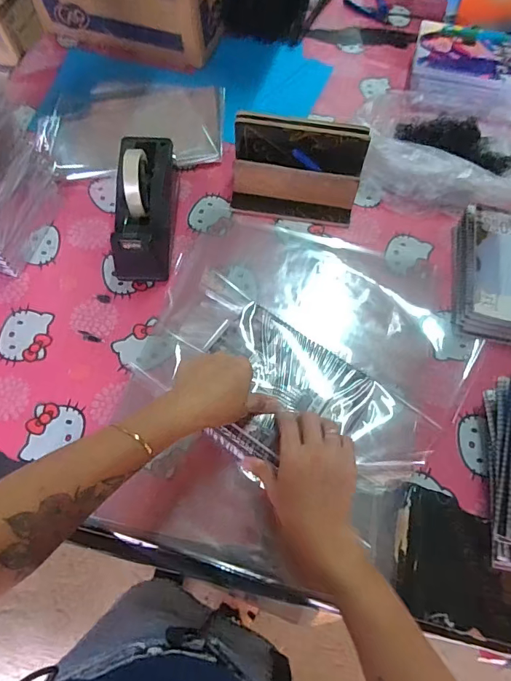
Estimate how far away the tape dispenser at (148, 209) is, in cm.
63.8
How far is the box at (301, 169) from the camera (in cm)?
67.5
